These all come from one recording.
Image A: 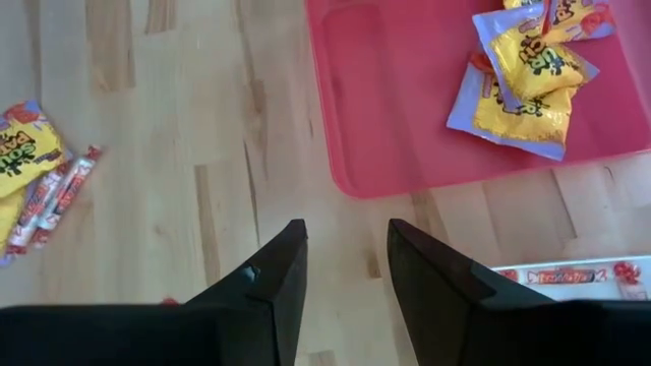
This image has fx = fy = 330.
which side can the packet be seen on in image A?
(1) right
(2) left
(1) right
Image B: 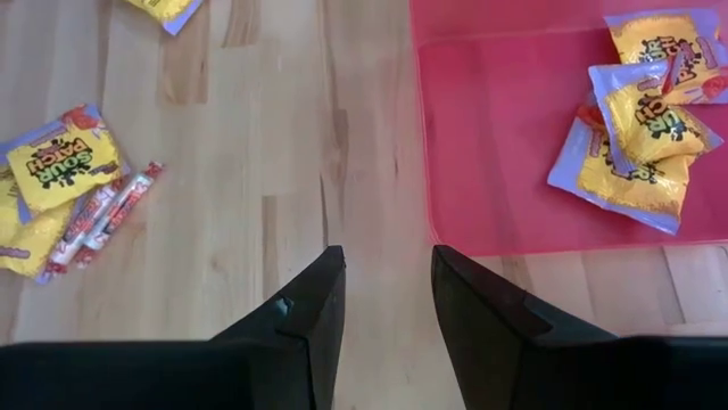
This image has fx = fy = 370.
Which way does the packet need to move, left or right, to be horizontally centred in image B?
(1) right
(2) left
(2) left
